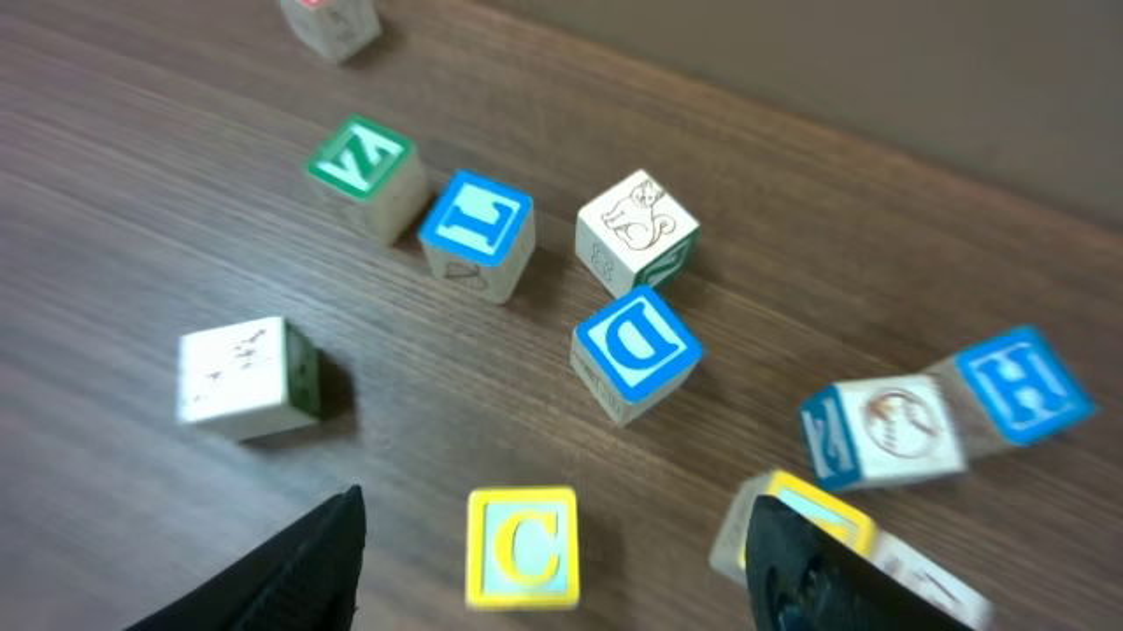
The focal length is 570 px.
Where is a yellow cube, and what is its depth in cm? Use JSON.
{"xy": [523, 577], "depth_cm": 15.0}
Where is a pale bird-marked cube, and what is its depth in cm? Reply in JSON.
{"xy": [251, 360], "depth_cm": 17.1}
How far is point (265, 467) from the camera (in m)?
0.188
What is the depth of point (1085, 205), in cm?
23.1
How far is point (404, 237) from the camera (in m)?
0.223
